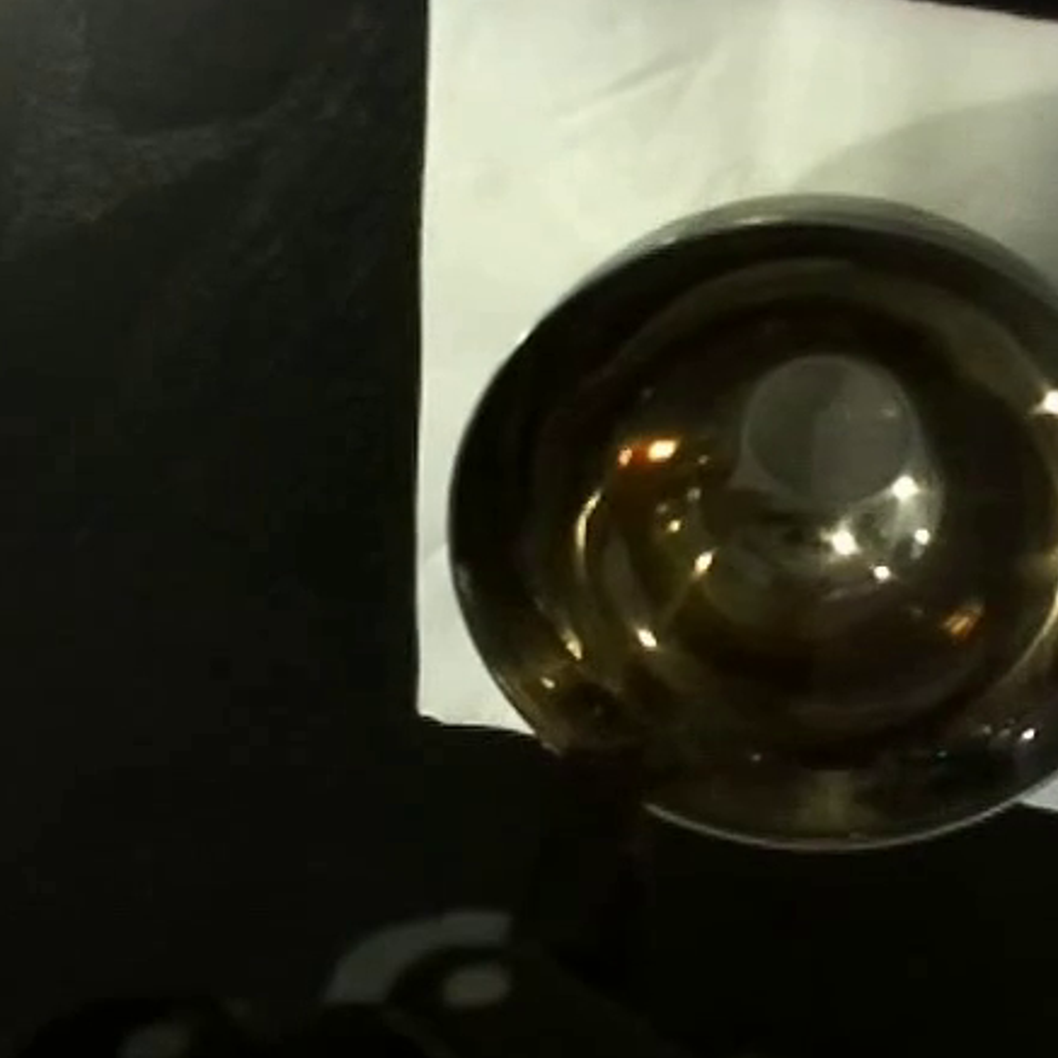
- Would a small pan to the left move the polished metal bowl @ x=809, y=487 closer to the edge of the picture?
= yes
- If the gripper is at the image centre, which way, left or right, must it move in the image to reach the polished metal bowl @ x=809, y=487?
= right
